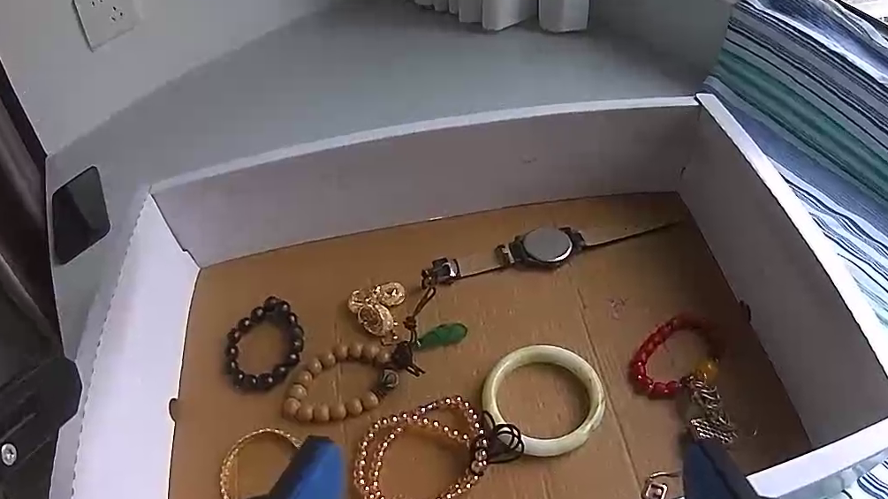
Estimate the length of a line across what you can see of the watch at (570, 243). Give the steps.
Actual span: about 17.1 cm
Endpoints: (430, 264), (655, 231)
Apparent span = sqrt((655 - 430)^2 + (264 - 231)^2) = 227 px
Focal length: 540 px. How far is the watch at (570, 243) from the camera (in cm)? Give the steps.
Distance = focal length * actual span / apparent span = 540 * 17.1 / 227 = 40.7 cm
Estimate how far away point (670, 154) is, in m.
0.419
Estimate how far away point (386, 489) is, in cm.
28.3
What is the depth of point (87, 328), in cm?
23.3
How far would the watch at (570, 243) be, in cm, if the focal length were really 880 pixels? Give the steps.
Distance = focal length * actual span / apparent span = 880 * 17.1 / 227 = 66.3 cm
